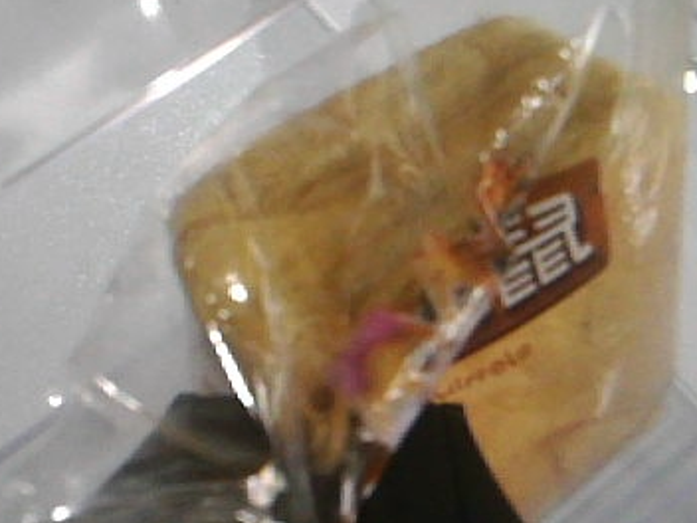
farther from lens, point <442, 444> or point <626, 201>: point <626, 201>
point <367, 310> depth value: 0.12 m
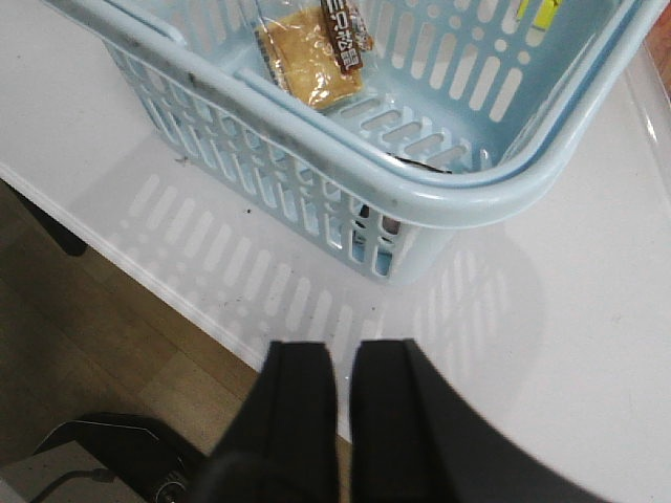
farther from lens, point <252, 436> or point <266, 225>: point <266, 225>
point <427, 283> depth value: 0.39 m
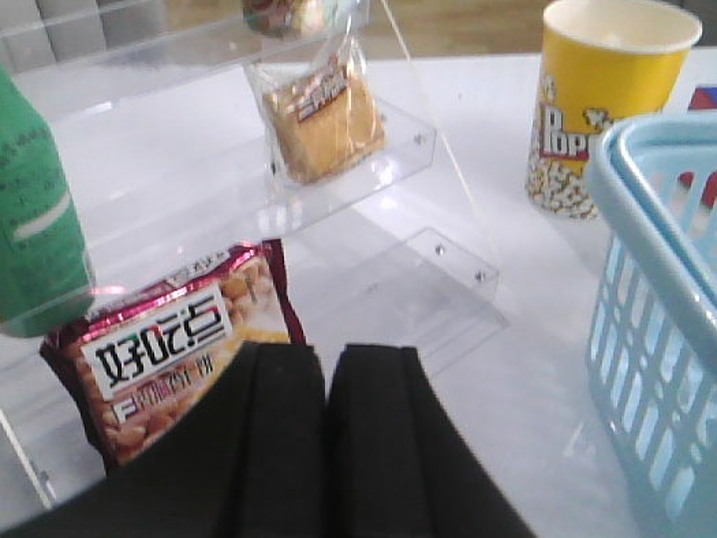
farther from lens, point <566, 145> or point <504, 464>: point <566, 145>
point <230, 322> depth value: 0.38 m
